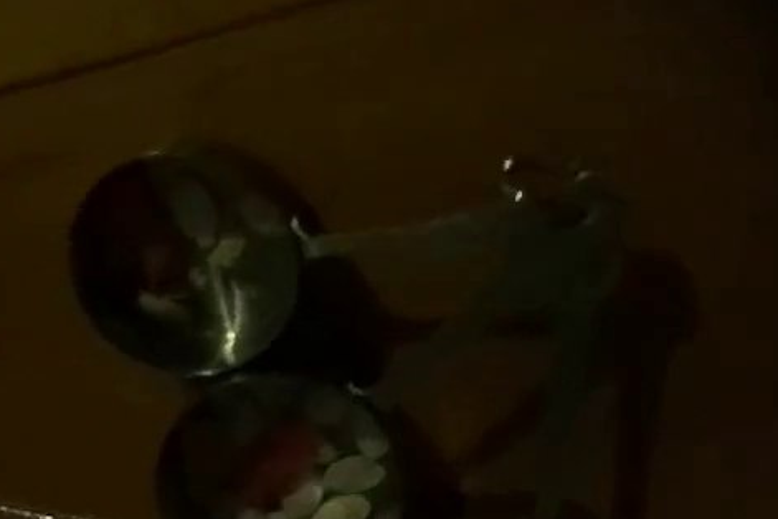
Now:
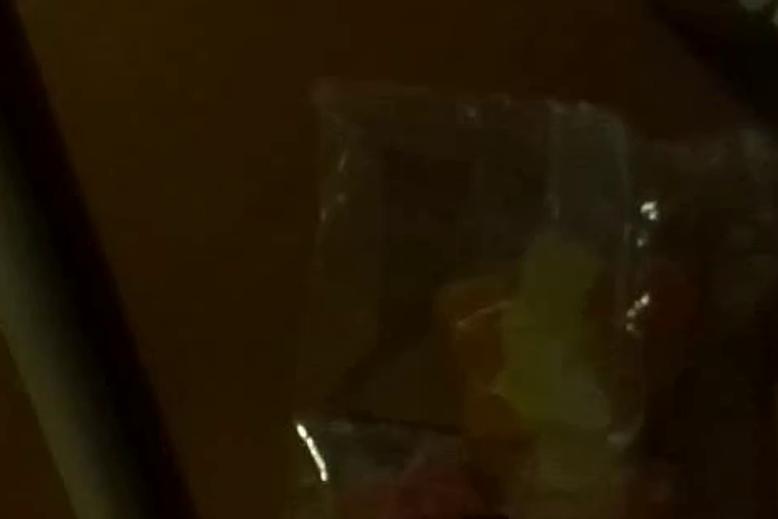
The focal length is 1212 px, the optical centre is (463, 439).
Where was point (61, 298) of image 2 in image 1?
out of view
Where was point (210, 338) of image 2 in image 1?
out of view
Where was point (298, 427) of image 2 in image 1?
out of view
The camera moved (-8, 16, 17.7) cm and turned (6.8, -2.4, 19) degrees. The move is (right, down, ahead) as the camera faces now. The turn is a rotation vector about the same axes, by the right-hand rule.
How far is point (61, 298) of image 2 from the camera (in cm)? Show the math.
Same point in image 1: out of view, so can't triangulate
Depth ~ 20.4 cm
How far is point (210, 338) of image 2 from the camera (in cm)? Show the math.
Same point in image 1: out of view, so can't triangulate
Depth ~ 21.0 cm
